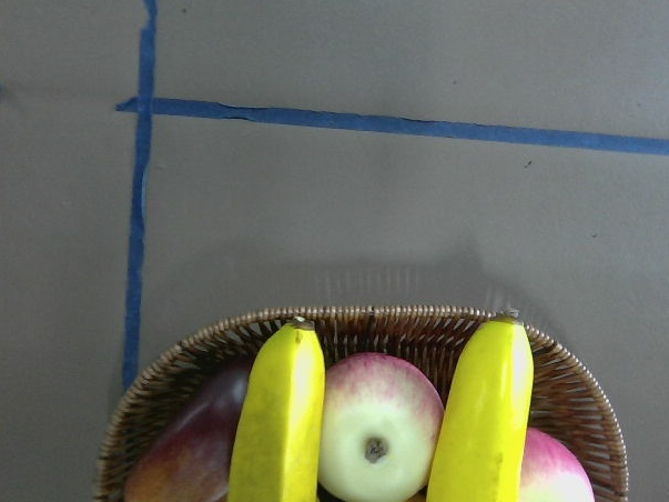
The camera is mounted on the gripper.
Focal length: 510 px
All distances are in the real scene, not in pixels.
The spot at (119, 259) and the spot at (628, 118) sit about 33.7 centimeters from each other.
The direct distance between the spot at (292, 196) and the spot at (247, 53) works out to 9.1 centimeters.
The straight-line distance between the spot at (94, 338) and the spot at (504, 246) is 27.2 centimeters.
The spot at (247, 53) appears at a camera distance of 31.5 centimeters.
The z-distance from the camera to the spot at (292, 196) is 32.5 centimeters.
